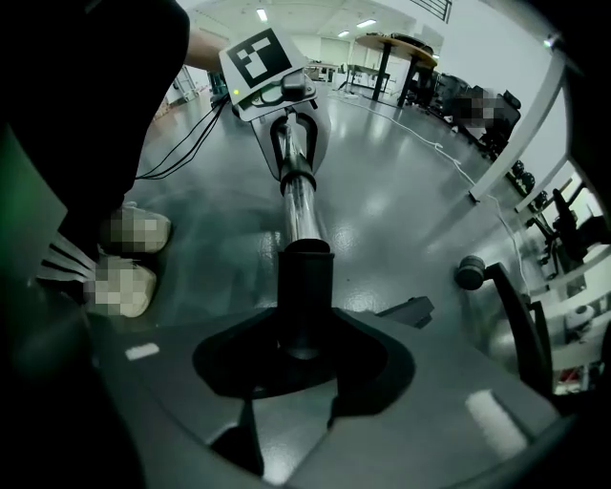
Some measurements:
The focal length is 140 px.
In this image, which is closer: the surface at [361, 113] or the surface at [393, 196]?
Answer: the surface at [393, 196]
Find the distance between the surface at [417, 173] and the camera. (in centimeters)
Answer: 40.3 cm
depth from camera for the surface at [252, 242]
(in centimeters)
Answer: 23.8 cm
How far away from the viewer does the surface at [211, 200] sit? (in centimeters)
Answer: 28.0 cm
